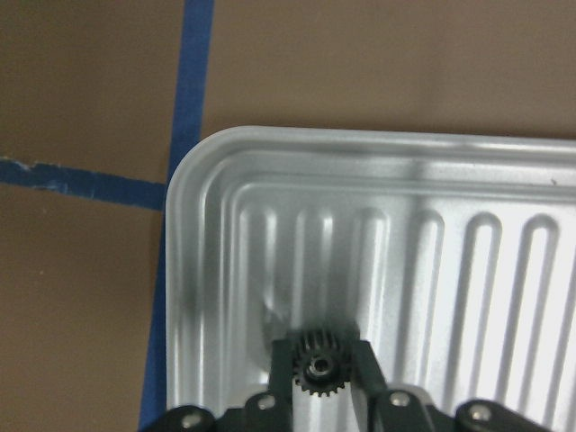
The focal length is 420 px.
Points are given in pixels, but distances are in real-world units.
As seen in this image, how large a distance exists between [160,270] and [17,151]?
6.6 centimetres

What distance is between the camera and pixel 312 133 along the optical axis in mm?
140

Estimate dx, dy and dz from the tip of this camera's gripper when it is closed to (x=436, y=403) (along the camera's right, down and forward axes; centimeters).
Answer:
(4.5, 1.5, 0.2)

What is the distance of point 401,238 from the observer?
15.1 centimetres

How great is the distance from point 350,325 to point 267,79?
0.308 feet

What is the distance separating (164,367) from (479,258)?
126 mm

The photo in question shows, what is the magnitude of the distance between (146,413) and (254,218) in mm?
92

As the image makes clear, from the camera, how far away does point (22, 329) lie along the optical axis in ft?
0.531

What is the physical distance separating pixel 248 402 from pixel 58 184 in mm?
103

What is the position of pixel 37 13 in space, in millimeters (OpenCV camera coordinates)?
(-85, -68, 141)

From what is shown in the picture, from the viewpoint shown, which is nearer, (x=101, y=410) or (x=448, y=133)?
(x=448, y=133)

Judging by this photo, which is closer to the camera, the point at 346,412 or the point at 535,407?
the point at 346,412

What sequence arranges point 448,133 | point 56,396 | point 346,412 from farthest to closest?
point 56,396 → point 448,133 → point 346,412

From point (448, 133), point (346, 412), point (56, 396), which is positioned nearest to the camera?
point (346, 412)

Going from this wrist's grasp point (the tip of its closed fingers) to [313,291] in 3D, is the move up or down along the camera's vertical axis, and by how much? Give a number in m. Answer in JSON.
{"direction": "up", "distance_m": 0.030}

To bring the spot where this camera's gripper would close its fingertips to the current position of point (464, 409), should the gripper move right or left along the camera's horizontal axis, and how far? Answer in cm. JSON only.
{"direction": "right", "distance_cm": 3.2}

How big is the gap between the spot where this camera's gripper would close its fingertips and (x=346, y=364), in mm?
26

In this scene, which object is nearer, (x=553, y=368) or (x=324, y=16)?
(x=324, y=16)

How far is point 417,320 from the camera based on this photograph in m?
0.157

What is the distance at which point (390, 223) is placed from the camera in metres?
0.150

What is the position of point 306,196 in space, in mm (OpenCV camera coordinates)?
(6, -7, 149)

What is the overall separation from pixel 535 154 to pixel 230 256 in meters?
0.112

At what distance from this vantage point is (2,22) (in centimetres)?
14.1

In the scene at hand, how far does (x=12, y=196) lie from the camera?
0.499 ft

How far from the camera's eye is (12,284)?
158 mm

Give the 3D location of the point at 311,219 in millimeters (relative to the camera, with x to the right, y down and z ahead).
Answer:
(8, 1, 150)

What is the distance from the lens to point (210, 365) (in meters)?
0.161
